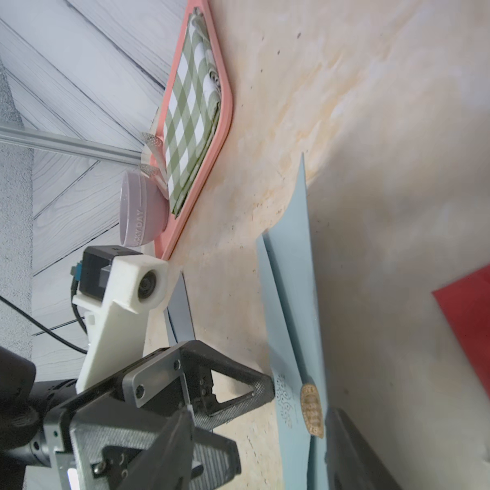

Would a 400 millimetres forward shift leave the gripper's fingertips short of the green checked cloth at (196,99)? no
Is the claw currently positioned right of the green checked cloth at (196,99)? yes
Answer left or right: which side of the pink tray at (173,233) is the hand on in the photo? right
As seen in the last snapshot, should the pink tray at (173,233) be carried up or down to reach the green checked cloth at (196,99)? up
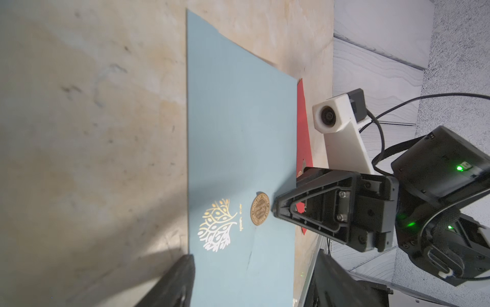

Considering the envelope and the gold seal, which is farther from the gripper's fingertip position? the envelope
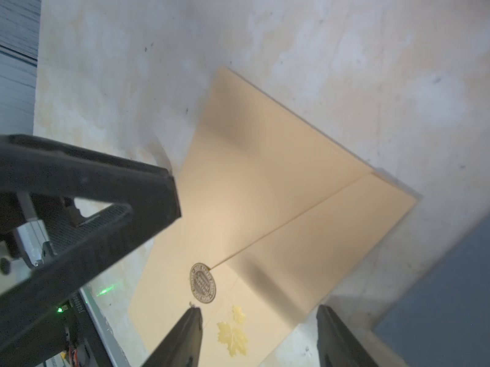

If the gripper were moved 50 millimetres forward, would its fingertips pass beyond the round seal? yes
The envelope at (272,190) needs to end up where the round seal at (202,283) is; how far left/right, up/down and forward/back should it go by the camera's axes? left 44 millimetres, down 56 millimetres, forward 34 millimetres
